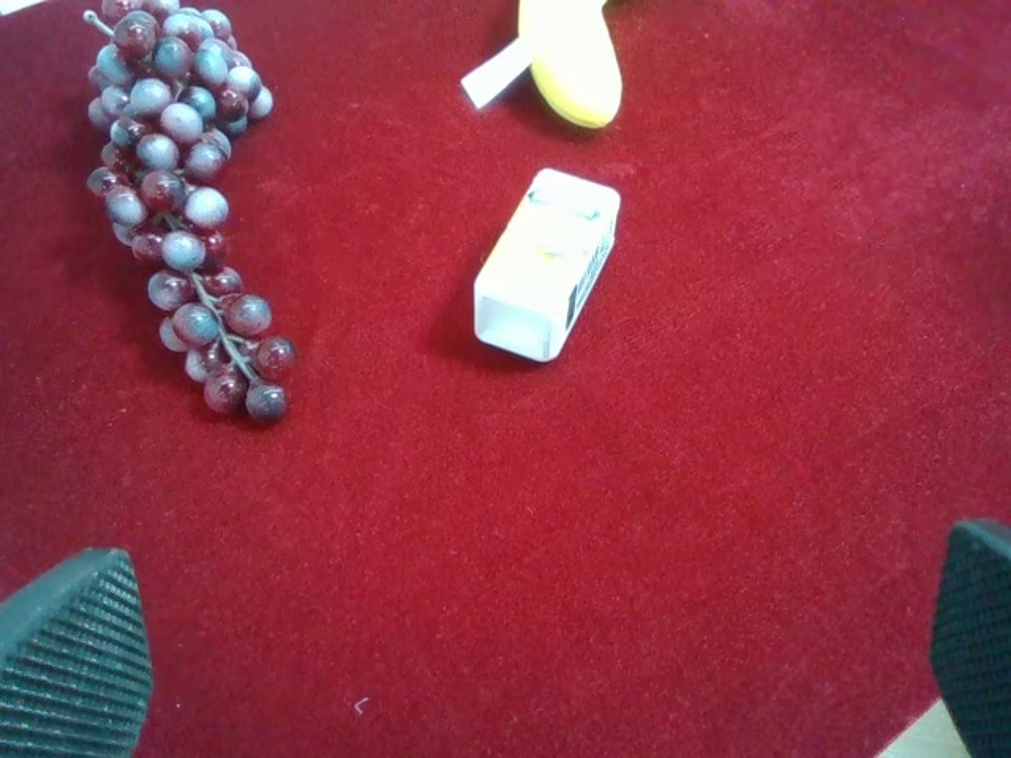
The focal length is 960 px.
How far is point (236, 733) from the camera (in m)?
0.345
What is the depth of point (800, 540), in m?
0.391
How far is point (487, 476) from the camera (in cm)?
40.6
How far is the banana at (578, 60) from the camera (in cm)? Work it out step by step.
Physical span ~ 4.6 cm
Opposite edges: (531, 70), (614, 53)
Span in the image = sqrt((614 - 531)**2 + (70 - 53)**2) = 85 px
Distance = focal length * physical span / span in the image = 960 * 4.6 / 85 = 52.0 cm
